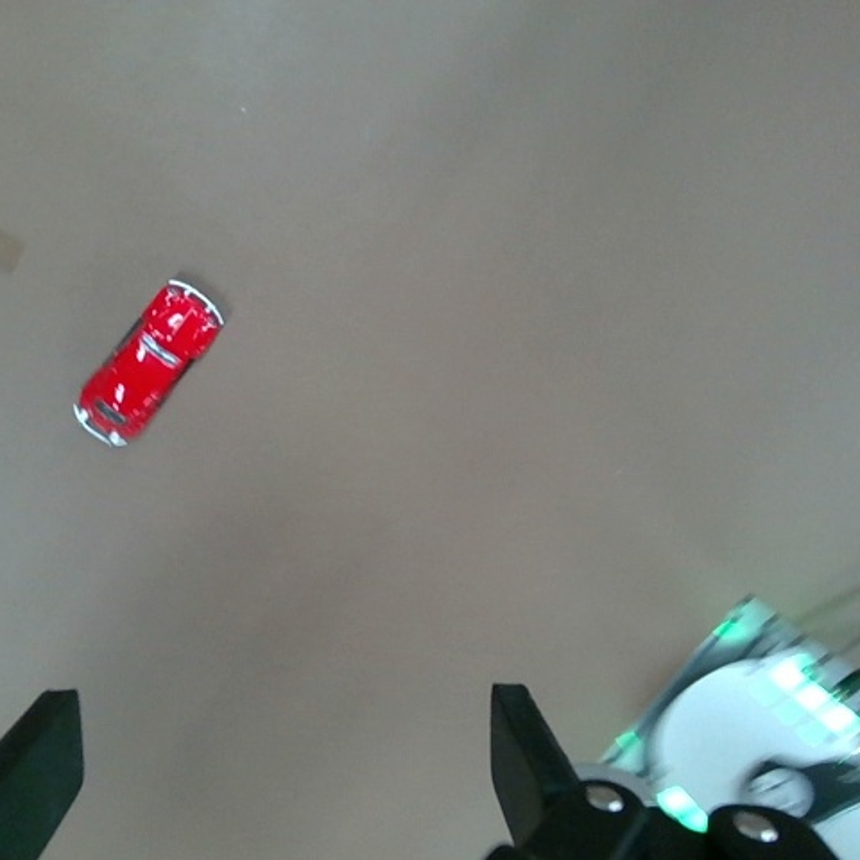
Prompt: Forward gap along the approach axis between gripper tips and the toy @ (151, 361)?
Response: 28.3 centimeters

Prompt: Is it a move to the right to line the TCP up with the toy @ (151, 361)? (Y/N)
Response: N

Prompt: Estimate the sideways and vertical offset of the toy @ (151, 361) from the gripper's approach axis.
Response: 10.5 centimeters to the left; 8.6 centimeters up

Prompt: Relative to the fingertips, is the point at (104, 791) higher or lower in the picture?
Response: lower

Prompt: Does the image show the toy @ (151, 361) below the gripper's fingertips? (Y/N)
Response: N

